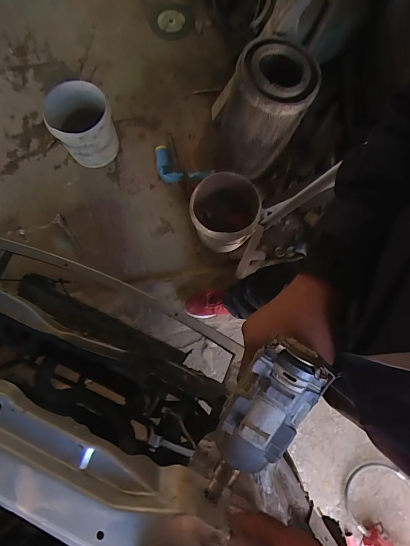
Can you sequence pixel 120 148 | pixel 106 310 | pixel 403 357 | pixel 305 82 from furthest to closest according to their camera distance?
1. pixel 120 148
2. pixel 106 310
3. pixel 305 82
4. pixel 403 357

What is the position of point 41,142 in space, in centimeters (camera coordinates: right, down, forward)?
(-80.9, -64.6, 161.3)

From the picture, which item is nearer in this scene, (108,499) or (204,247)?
(108,499)

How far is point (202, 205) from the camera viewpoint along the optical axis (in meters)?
1.293

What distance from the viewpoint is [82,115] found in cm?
148.5

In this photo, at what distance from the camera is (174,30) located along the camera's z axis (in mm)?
1821

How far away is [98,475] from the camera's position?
0.306 meters

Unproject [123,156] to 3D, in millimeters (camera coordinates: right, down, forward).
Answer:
(-396, -564, 1576)

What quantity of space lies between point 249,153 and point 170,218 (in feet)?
1.453

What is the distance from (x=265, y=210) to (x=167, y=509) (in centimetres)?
127.5

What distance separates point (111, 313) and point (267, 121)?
0.962 meters

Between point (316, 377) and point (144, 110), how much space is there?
5.563 feet

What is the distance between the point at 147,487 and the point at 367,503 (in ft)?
4.208

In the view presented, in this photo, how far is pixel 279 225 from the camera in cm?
143.7

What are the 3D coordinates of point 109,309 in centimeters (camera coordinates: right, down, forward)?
(-40.4, 15.3, 138.2)

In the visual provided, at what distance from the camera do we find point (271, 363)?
0.879ft

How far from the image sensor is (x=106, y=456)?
0.312m

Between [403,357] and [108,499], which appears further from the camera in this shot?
[108,499]

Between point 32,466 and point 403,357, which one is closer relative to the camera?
point 403,357

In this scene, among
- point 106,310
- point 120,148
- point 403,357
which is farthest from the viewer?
point 120,148

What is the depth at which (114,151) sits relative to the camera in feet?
5.052

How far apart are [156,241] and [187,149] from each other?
492mm

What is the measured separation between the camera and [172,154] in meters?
1.548
